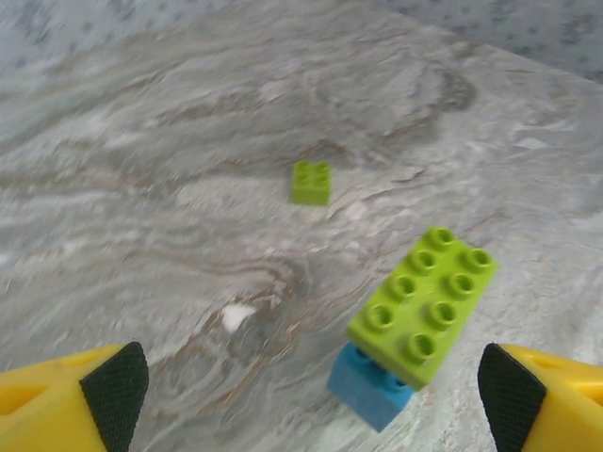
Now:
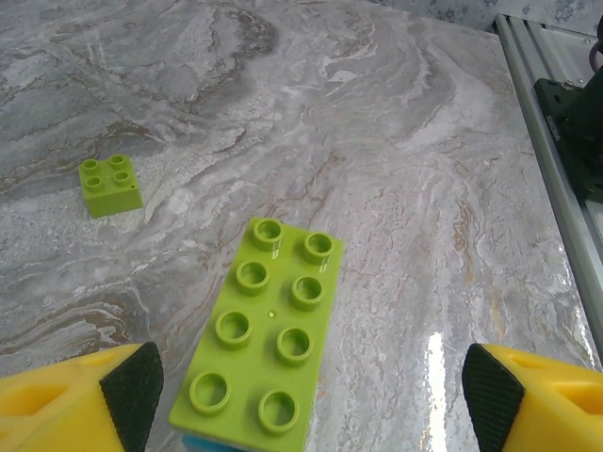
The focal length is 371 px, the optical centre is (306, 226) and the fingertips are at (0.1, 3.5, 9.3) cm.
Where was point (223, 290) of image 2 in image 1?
[399, 264]
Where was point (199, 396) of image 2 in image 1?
[371, 317]
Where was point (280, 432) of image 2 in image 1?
[420, 359]
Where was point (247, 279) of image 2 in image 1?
[418, 262]
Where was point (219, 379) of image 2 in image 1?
[386, 313]
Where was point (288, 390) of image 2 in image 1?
[432, 336]
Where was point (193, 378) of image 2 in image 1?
[371, 305]
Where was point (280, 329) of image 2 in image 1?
[435, 300]
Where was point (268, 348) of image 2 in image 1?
[422, 310]
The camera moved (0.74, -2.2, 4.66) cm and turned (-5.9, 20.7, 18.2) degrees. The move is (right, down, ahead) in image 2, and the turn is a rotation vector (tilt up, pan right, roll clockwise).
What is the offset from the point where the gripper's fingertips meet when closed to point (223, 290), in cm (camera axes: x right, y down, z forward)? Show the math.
In image 1: (399, 264)
Lens distortion: small
Corrected for the turn = (399, 264) rotated by (5.9, -20.7, -18.2) degrees = (266, 216)
Shift in y = 216 - 290 = -74 px
Pixels from centre = 216 - 226 = -10 px
Depth = (focal length * move down - pixels from centre * move ahead) / shift = (371 * (-2.2) - (-10) * 4.66) / (-74) = (-816.2 - (-46.6)) / (-74) = -769.6 / (-74) = 10.4 cm
Right of the camera = (x - centre x) * depth / focal length = (223 - 306) * 10.4 / 371 = -2.3 cm
Down from the camera = (y - centre y) * depth / focal length = (290 - 226) * 10.4 / 371 = 1.8 cm
Offset = (right, down, depth) - fingertips = (-2.3, 1.8, 10.4) - (0.1, 3.5, 9.3) = (-2.4, -1.7, 1.1) cm
Between the fingers? no
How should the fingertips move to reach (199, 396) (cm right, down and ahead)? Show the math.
In image 1: (371, 317)
Lens distortion: small
Corrected for the turn = (371, 317) rotated by (5.9, -20.7, -18.2) degrees = (256, 274)
Shift in y = 274 - 396 = -122 px
Pixels from centre = 274 - 226 = 48 px
Depth = (focal length * move down - pixels from centre * move ahead) / shift = (371 * (-2.2) - 48 * 4.66) / (-122) = (-816.2 - 223.68) / (-122) = -1039.88 / (-122) = 8.5 cm
Right of the camera = (x - centre x) * depth / focal length = (199 - 306) * 8.5 / 371 = -2.5 cm
Down from the camera = (y - centre y) * depth / focal length = (396 - 226) * 8.5 / 371 = 3.9 cm
Offset = (right, down, depth) - fingertips = (-2.5, 3.9, 8.5) - (0.1, 3.5, 9.3) = (-2.6, 0.4, -0.8) cm
Between the fingers? maybe
